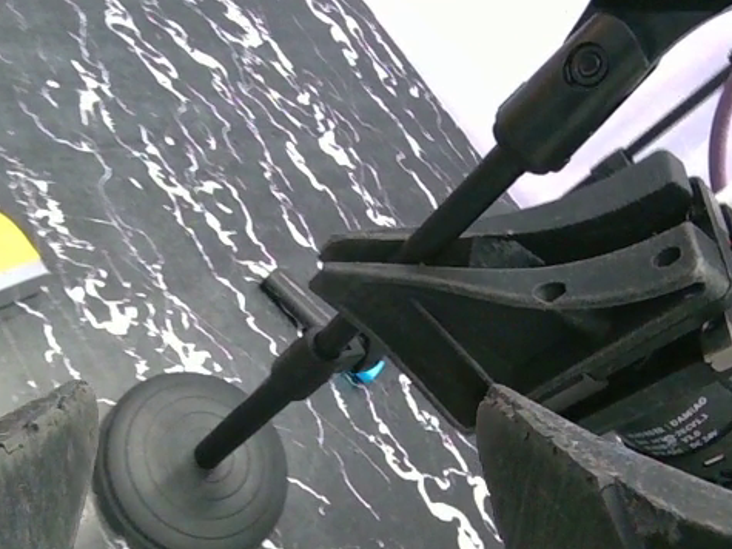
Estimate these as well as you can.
Q: Out of point (251, 378) and point (651, 417), which one is the farther away?
A: point (251, 378)
Q: Out of point (712, 199) and point (50, 318), which one is the farther away?
A: point (50, 318)
Q: Give me the range from the camera to point (54, 13). Give it in centimetres.
A: 50.5 cm
Q: which is deeper point (304, 532) or point (638, 460)
A: point (304, 532)
